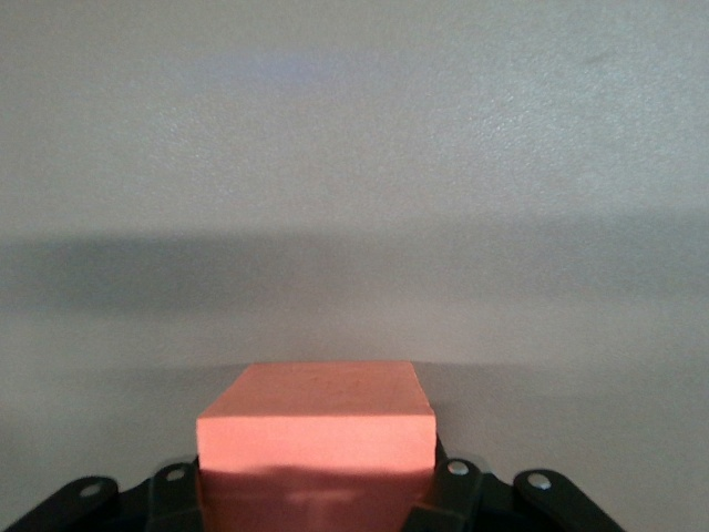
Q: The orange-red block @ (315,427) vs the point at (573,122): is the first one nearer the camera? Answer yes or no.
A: Yes
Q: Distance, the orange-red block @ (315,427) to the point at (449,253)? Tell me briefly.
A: approx 0.081 metres
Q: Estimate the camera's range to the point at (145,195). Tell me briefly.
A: Roughly 0.159 metres from the viewpoint.
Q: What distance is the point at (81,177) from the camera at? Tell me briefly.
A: Close to 0.159 metres.
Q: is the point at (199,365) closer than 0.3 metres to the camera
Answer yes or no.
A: Yes
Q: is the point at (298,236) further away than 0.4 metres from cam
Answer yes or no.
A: No
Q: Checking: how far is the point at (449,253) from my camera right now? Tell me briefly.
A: Looks like 0.157 metres.
